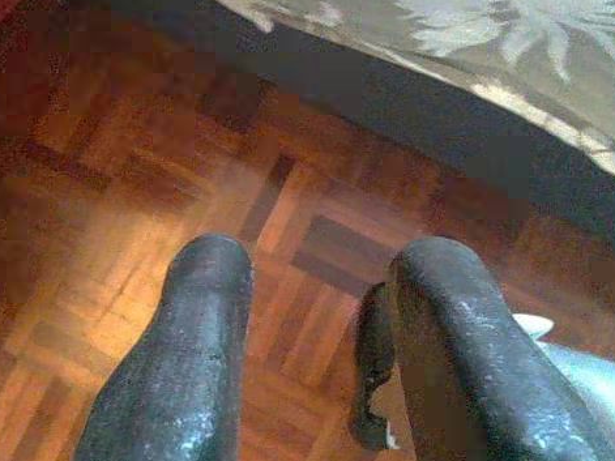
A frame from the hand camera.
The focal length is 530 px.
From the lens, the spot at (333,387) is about 66 cm away.
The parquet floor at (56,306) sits 66 cm from the camera.
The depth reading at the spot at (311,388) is 65 cm.
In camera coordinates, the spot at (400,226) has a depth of 68 cm.
